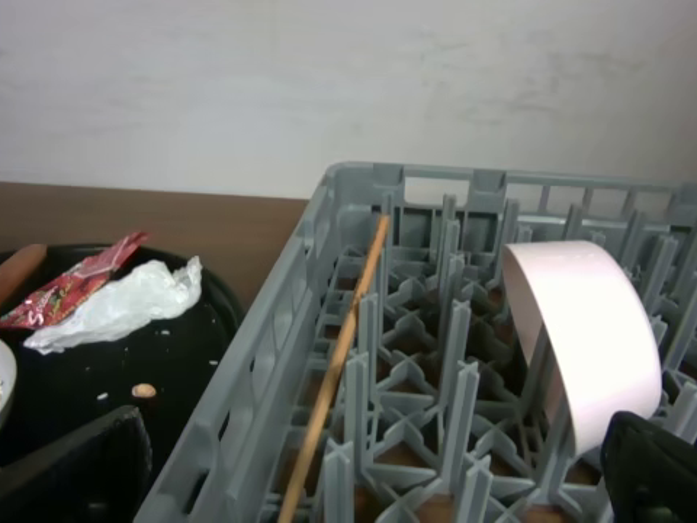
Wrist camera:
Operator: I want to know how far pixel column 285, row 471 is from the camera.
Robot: Roughly 26.6 centimeters.
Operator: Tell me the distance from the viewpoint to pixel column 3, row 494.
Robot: Roughly 6.3 centimeters.
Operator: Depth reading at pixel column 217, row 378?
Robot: Roughly 20.6 centimeters.
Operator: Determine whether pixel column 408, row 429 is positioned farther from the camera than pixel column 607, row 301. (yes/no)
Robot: Yes.
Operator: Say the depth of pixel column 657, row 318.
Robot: Roughly 35.3 centimeters.
